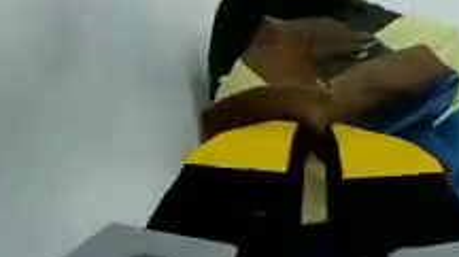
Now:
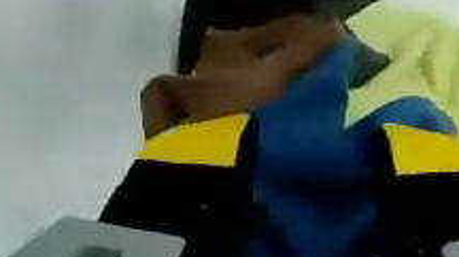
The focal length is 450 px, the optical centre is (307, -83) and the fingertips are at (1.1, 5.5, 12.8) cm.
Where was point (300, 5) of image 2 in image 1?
[337, 15]
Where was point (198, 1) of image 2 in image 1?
[229, 11]
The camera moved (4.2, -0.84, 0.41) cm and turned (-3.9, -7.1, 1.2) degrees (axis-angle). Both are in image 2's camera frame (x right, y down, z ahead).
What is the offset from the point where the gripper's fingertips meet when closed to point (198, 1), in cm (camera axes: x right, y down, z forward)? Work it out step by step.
Same point in image 1: (229, 11)
Lens distortion: small
Corrected for the turn = (229, 11) rotated by (3.9, 7.1, -1.2) degrees = (288, -21)
Parallax in x = 288 − 198 = 90 px
Pixels from centre = 288 − 307 = -19 px
Depth = (focal length × move right − pixels from centre × move ahead) ÷ parallax = (450 × 4.2 − (-19) × 0.41) ÷ 90 = (1890 − (-7.79)) ÷ 90 = 1897.79 ÷ 90 = 21.1 cm
Right of the camera ≈ -5.3 cm
Down from the camera ≈ 4.1 cm
From the fingertips = (right, down, depth) − fingertips = (-5.3, 4.1, 21.1) − (1.1, 5.5, 12.8) = (-6.4, -1.4, 8.3) cm
Between the fingers? no
